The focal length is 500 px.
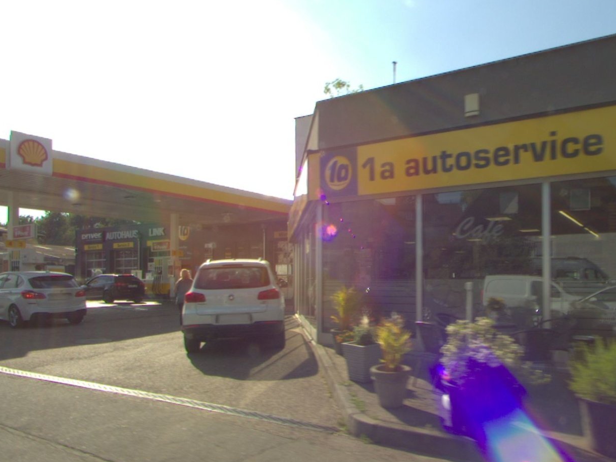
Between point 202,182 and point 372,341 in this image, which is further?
point 202,182

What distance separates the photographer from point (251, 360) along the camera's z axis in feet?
27.4

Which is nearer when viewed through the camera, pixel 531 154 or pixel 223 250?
pixel 531 154

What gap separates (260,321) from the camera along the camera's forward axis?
28.8 feet

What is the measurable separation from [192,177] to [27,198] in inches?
312

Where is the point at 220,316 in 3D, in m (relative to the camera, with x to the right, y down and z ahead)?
(-1.45, 1.42, 8.69)

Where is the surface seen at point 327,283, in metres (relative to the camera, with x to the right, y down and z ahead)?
(0.40, 0.98, 9.76)

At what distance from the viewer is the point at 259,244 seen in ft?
100

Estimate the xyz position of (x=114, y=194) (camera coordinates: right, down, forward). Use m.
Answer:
(-8.17, -1.47, 22.90)

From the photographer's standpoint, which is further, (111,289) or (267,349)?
(111,289)

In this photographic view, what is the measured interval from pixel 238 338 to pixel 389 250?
15130 mm

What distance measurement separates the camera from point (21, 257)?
2061 cm

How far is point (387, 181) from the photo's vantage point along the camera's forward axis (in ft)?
25.8

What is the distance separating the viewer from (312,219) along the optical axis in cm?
1046

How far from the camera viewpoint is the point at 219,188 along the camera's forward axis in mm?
24038

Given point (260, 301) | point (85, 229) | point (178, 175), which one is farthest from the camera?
point (85, 229)

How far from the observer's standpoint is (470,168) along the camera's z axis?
6.95 metres

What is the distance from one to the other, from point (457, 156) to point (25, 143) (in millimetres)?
15248

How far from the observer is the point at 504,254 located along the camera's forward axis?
1951cm

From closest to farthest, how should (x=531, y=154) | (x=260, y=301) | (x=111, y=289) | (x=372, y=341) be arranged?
1. (x=372, y=341)
2. (x=531, y=154)
3. (x=260, y=301)
4. (x=111, y=289)

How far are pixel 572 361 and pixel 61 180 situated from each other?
1915cm

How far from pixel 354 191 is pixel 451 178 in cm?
169

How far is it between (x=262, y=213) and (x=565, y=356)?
22907mm
